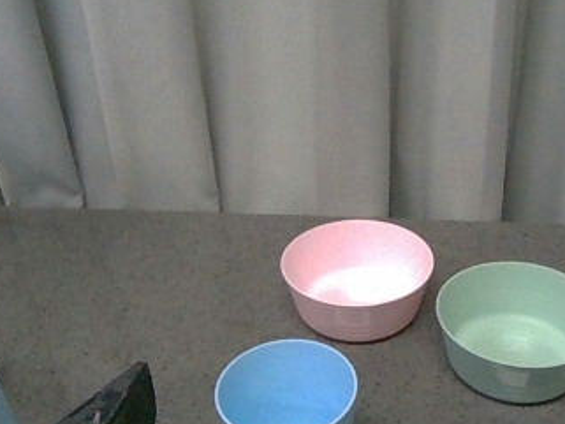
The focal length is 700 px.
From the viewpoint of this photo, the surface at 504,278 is 53.0 cm away.
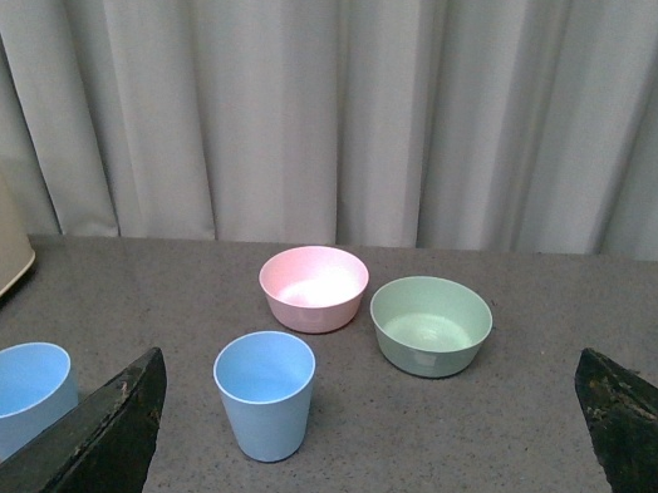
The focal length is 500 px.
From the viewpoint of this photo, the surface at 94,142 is 64.9 cm away.
